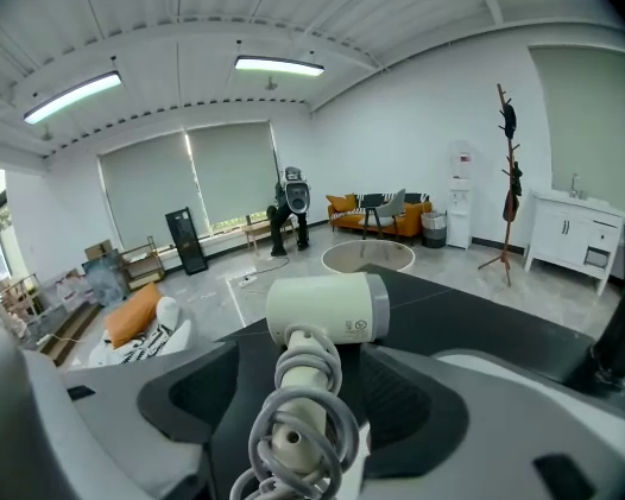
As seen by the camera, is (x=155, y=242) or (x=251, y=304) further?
(x=155, y=242)

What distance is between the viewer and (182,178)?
2.758 m

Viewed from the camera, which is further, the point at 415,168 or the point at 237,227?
the point at 237,227

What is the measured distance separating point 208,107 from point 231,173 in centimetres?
140.4

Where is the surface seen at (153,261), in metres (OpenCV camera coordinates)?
(-2.839, 0.203, 2.521)

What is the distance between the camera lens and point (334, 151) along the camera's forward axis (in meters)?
3.642

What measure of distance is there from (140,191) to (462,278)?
4843 mm

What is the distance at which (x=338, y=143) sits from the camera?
3.487m

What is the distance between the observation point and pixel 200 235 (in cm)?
319.9

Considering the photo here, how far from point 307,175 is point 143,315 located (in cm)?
399.0

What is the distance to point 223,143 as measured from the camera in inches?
119.12

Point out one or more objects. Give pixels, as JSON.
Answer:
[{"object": "cord", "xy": [303, 422]}]

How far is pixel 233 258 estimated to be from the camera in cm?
302.9

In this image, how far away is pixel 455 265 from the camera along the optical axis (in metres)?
1.712

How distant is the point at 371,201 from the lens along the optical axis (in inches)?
129.13

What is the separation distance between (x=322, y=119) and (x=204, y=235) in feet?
11.861

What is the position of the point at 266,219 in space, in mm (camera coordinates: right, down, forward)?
(-1037, -709, 3962)

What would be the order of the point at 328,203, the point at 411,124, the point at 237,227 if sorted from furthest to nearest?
the point at 328,203 → the point at 237,227 → the point at 411,124
